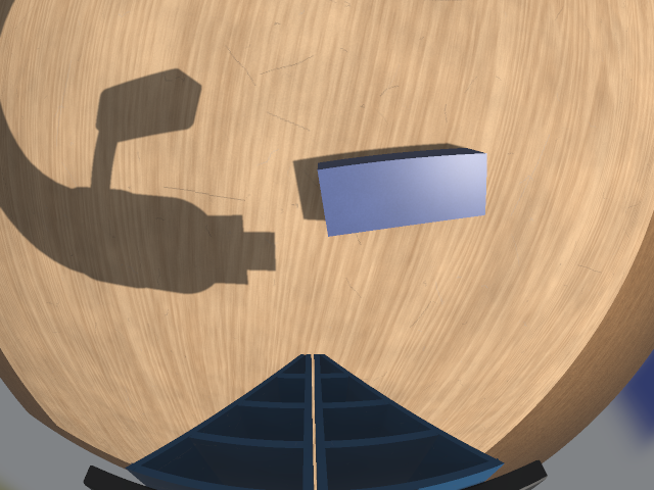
Prompt: How far apart sideways are the gripper tips and the block near (402,189), and in what direction?
Response: right: 4.0 cm

Prompt: For alignment with the spot at pixel (47,359), would you move the gripper left or right?
Response: left

Prompt: Estimate how much forward motion is left before the fingertips draw even with the block near (402,189).
Response: 5.4 cm

